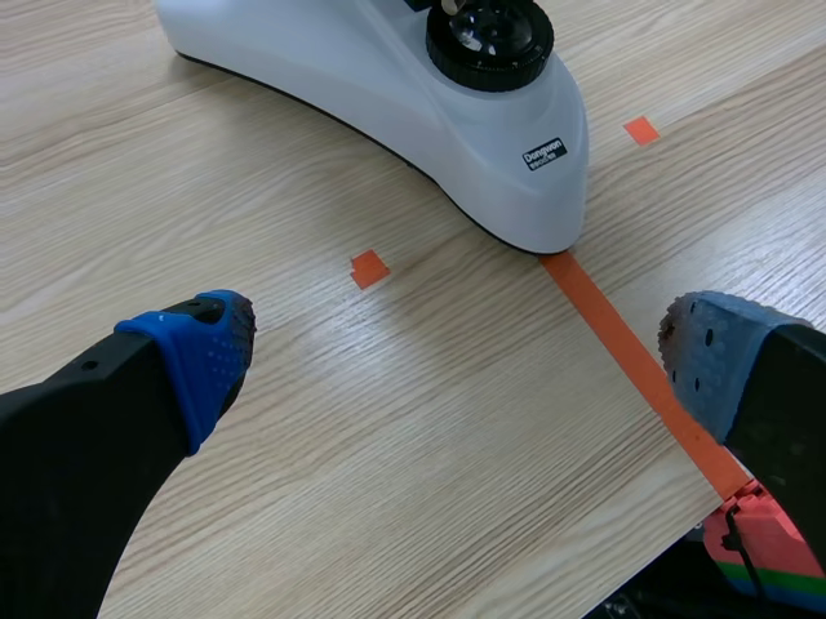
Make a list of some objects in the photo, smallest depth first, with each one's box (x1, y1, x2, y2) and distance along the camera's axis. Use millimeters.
- white microscope: [156, 0, 589, 254], 255 mm
- red plastic object: [351, 249, 390, 290], 292 mm
- red plastic object: [625, 116, 660, 146], 345 mm

